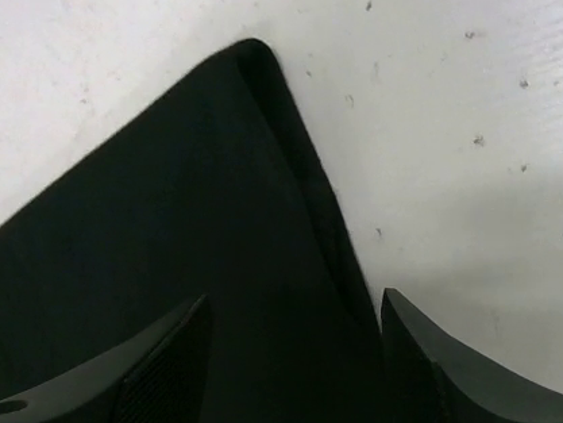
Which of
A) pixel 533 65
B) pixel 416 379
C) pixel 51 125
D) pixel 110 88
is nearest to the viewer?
pixel 416 379

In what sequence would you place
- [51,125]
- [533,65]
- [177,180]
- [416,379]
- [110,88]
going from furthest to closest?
[51,125]
[110,88]
[177,180]
[533,65]
[416,379]

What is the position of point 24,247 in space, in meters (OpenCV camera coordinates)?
(-0.139, 0.020, 0.295)

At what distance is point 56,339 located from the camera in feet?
0.956

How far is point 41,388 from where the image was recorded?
0.086 metres

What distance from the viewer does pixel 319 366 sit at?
19.0 cm

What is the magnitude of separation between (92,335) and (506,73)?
0.227 metres

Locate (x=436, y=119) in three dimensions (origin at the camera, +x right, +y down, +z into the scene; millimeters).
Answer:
(47, -27, 158)

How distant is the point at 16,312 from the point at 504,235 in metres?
0.275

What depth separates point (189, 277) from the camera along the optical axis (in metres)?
0.225

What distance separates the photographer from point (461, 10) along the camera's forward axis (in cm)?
15.0

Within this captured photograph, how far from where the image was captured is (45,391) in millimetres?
86

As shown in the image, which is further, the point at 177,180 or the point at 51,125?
the point at 51,125

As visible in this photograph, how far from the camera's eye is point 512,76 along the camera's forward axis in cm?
14.4

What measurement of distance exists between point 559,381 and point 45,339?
26.1 centimetres

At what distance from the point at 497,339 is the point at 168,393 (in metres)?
0.100

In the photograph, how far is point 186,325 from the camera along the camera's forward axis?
123 mm

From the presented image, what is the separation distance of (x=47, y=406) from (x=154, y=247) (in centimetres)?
16.1

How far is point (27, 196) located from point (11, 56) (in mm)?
76

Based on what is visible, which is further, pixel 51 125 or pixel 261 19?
pixel 51 125

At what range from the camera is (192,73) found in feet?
0.675

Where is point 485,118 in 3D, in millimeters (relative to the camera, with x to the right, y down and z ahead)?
(58, -27, 149)

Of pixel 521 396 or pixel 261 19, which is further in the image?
pixel 261 19
